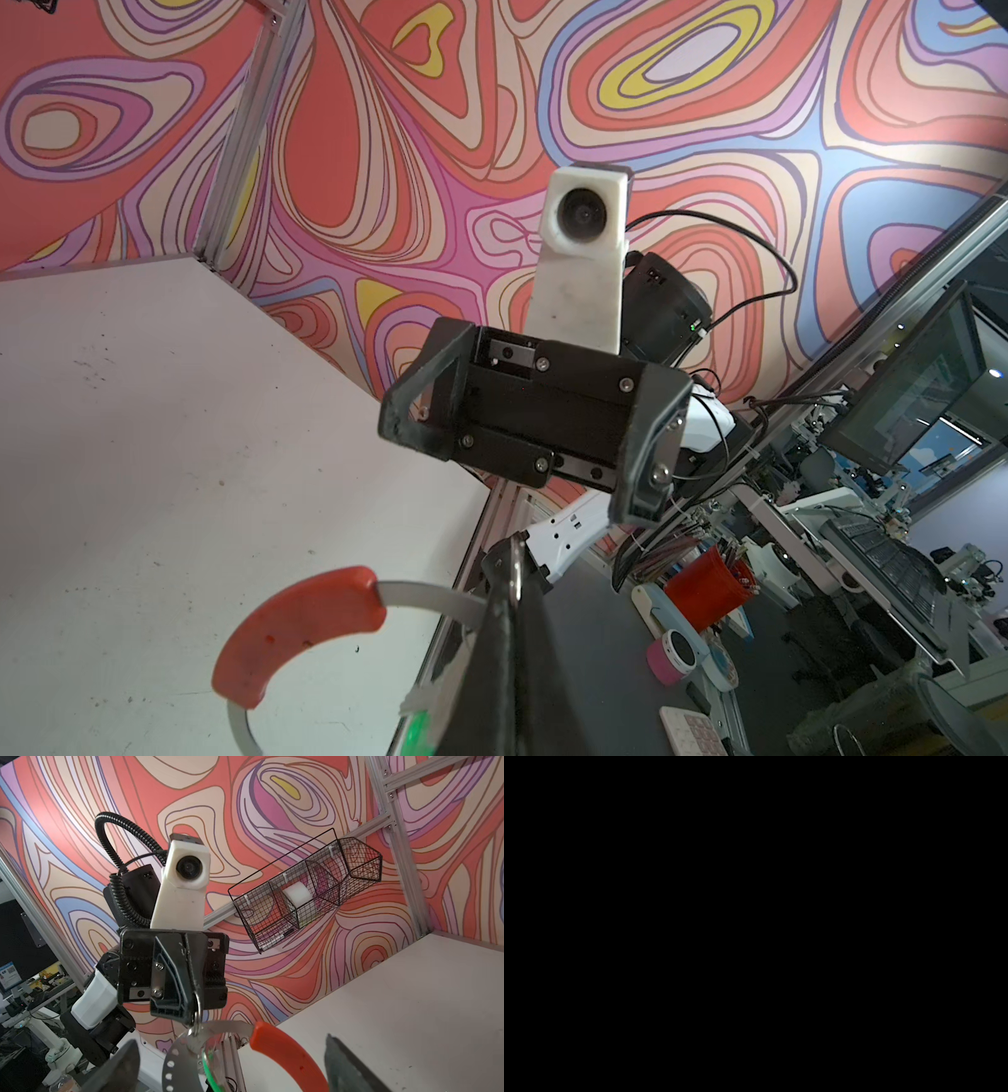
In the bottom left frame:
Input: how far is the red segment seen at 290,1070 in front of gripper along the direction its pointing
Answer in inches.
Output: Approximately 0.8 in.
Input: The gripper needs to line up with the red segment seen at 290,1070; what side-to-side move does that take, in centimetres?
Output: 3.8 cm to the right.
